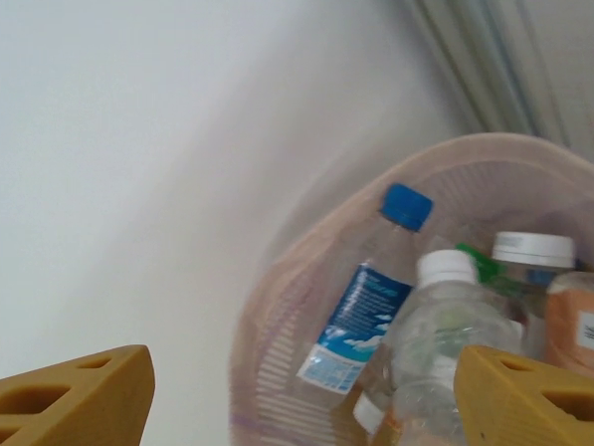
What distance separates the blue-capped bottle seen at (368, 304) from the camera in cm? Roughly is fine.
Around 25 centimetres
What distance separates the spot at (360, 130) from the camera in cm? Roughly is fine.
Around 43 centimetres
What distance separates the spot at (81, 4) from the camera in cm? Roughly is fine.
Around 28 centimetres
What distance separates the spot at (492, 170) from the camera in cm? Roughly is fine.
Around 23 centimetres
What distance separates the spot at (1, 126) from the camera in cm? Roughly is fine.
Around 28 centimetres
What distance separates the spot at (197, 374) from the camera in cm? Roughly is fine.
Around 44 centimetres
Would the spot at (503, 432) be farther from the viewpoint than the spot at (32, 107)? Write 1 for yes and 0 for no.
0
